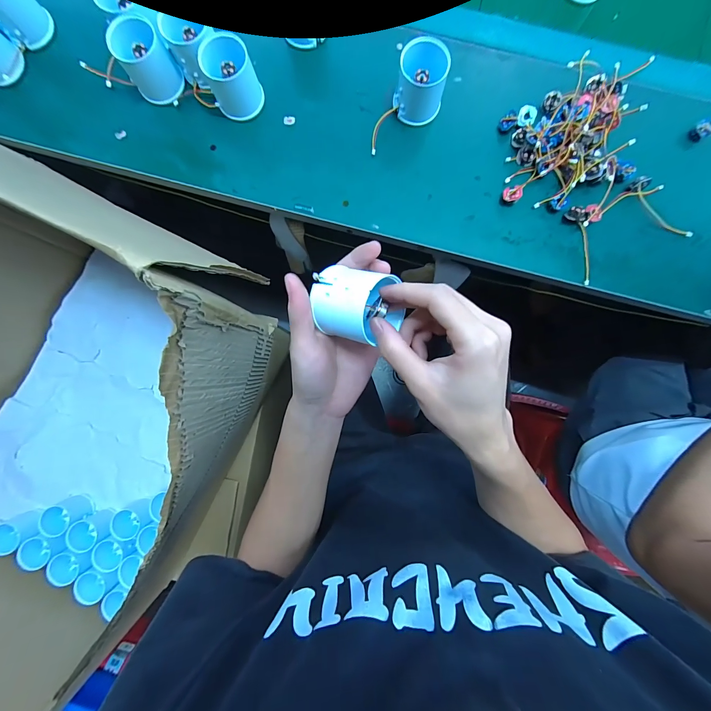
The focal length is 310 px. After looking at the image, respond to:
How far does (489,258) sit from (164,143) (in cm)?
41.3

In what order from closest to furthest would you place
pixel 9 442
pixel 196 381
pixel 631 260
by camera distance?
1. pixel 196 381
2. pixel 631 260
3. pixel 9 442

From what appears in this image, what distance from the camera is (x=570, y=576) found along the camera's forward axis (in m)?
0.237

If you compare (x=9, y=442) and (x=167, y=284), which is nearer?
(x=167, y=284)

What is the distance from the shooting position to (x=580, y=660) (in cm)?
18.9

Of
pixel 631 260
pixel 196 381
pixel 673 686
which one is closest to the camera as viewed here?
pixel 673 686

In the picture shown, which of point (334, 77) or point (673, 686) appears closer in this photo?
point (673, 686)

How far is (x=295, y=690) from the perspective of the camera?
0.587 ft

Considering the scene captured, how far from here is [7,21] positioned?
0.346 m

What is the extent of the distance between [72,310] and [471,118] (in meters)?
0.716

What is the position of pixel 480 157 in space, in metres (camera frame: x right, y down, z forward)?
(0.150, -0.237, 0.366)

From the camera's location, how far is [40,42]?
367 mm

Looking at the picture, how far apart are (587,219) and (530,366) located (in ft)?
2.606

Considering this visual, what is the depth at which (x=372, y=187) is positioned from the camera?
366 millimetres

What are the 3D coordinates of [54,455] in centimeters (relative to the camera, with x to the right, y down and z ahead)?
(-54.6, 18.2, 55.5)

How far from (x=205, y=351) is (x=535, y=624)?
339 millimetres

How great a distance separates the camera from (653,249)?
357mm

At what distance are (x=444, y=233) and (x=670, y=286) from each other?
27.5cm

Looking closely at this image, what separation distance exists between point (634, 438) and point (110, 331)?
0.917 m

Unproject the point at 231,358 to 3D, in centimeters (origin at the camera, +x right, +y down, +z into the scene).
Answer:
(-14.4, 0.4, 35.4)

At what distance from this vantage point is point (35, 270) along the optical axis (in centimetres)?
57.9

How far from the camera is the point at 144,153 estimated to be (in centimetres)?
36.3

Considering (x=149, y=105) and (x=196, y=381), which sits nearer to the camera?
(x=196, y=381)
